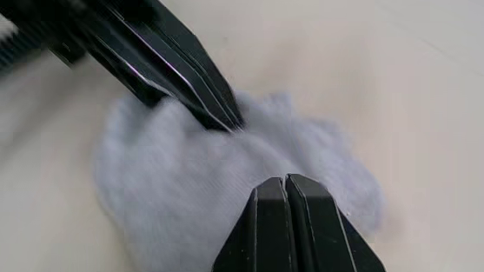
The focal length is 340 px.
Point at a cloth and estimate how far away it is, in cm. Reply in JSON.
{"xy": [175, 182], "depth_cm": 11.2}
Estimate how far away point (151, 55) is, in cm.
12.3
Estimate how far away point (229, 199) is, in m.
0.107
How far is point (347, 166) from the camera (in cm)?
12.3
